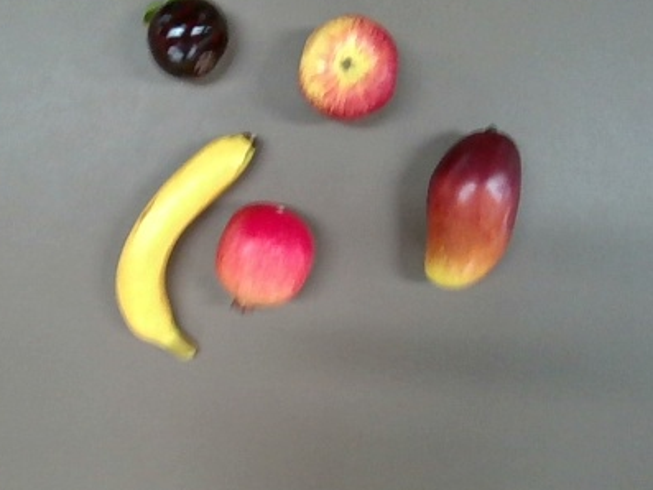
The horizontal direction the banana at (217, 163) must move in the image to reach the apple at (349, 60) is right.
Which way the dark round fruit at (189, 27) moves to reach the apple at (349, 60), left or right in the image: right.
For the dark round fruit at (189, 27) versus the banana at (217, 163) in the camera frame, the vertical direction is up.
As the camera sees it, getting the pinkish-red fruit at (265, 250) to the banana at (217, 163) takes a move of 3.6cm to the left, 6.8cm up and 2.1cm forward.
